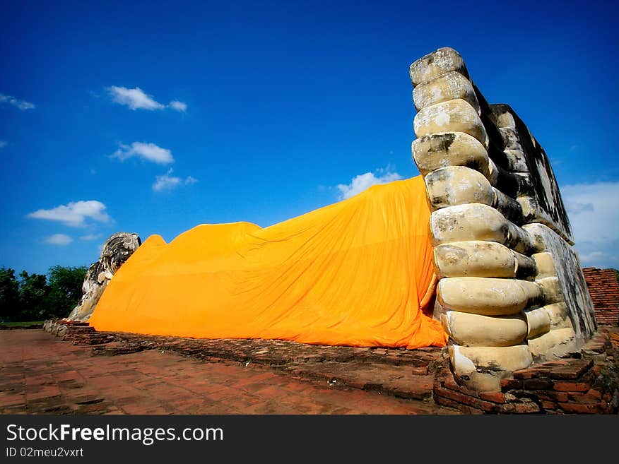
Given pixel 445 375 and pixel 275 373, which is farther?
pixel 275 373

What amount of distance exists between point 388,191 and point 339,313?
277 cm

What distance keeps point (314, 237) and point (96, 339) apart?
5.13 meters

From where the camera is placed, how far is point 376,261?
6098 millimetres

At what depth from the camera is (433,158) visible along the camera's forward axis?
2.12 metres

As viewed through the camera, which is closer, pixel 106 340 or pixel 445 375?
pixel 445 375

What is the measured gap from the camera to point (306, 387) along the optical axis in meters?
2.57

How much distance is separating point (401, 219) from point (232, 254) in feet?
15.0

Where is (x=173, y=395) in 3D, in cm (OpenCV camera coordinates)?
(-107, 129, 244)

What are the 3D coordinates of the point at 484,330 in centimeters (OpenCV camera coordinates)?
(100, 56, 176)

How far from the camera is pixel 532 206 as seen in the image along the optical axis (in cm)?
259

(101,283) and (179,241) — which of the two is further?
(101,283)

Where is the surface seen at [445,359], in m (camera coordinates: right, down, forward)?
(1.08, 1.02, 2.46)

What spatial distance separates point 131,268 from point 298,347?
26.6ft

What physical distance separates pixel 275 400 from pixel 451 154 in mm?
2104

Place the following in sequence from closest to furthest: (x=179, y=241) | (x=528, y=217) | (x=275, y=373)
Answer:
(x=528, y=217)
(x=275, y=373)
(x=179, y=241)

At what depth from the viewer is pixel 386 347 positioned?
15.6 feet

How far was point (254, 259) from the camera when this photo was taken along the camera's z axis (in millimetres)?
7780

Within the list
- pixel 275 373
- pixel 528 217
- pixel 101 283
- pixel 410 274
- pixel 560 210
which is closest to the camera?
pixel 528 217

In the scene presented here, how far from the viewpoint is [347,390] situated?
8.15 ft

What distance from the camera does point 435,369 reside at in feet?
8.65

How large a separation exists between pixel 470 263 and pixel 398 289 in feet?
12.8

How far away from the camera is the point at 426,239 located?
5579 mm
